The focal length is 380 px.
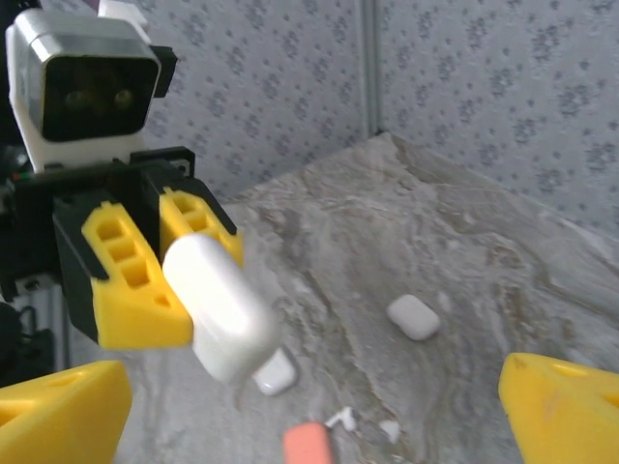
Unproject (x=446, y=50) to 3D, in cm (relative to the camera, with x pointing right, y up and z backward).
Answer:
(23.7, 31.7, -65.7)

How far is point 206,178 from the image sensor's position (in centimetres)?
77.8

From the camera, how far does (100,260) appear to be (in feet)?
0.461

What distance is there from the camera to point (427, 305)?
1.582ft

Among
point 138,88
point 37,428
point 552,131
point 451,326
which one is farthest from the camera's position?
point 552,131

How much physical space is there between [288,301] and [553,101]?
472 millimetres

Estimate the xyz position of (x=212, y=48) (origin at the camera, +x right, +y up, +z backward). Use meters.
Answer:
(-0.175, 0.322, -0.661)

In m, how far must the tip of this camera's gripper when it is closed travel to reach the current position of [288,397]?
0.356

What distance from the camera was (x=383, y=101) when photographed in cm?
87.1

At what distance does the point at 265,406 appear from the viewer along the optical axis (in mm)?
412

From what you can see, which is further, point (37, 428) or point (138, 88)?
point (138, 88)

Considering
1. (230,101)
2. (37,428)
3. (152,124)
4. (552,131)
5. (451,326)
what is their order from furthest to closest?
1. (230,101)
2. (152,124)
3. (552,131)
4. (451,326)
5. (37,428)

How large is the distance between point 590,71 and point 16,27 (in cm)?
59.0

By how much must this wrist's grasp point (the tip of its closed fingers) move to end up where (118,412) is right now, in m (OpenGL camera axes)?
(-0.047, -0.008, 0.004)

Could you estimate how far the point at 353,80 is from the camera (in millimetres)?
839

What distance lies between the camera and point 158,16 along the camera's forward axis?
23.49 inches

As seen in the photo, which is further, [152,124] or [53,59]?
[152,124]

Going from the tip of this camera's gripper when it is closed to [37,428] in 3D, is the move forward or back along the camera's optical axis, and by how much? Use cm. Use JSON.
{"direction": "back", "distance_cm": 2.9}

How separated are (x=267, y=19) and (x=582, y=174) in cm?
57.9

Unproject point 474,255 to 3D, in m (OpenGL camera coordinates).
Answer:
(0.233, -0.035, -0.539)

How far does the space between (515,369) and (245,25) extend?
725mm

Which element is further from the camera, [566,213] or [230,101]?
[230,101]

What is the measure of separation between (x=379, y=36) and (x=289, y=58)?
203 mm

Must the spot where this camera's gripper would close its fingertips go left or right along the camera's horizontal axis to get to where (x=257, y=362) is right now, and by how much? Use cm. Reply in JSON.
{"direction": "left", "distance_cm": 2.1}

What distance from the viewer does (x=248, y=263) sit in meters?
0.595

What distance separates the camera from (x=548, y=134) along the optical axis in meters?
0.560

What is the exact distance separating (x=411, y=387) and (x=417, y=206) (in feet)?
1.072
